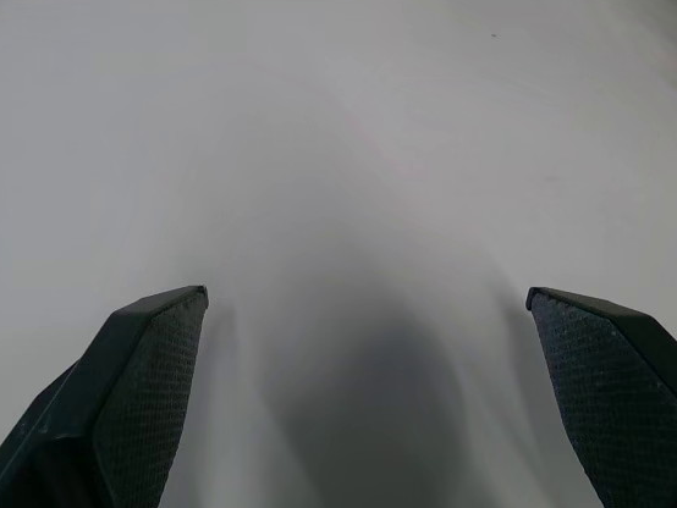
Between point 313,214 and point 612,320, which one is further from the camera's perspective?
point 313,214

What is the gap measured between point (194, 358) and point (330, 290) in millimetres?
42

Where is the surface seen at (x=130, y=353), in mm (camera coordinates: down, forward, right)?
(14, 65, -29)

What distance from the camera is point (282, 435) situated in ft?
0.328

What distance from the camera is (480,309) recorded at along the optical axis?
0.394 feet

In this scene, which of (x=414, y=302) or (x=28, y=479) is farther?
(x=414, y=302)

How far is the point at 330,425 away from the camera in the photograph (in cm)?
10.2

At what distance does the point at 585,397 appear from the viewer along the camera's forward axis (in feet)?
0.262

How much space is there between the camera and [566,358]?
8.8 cm

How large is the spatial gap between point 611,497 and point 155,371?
7.2cm

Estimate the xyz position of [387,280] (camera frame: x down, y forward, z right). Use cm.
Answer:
(0.7, 12.4, 1.3)

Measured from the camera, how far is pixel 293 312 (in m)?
0.117

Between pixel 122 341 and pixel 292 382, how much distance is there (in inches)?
1.88

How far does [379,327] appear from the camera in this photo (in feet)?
0.381

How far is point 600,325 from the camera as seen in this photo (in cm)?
7.7

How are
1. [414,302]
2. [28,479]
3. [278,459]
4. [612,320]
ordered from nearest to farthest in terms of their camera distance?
[28,479]
[612,320]
[278,459]
[414,302]

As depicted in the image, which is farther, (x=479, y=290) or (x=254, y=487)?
(x=479, y=290)

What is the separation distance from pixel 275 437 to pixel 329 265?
0.149ft

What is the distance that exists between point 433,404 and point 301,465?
0.103ft

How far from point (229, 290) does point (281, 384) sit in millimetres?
28

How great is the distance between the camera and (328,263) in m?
0.126

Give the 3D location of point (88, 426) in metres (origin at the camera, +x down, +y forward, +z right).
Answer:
(0.020, 0.055, -0.029)

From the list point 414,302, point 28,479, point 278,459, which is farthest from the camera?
point 414,302
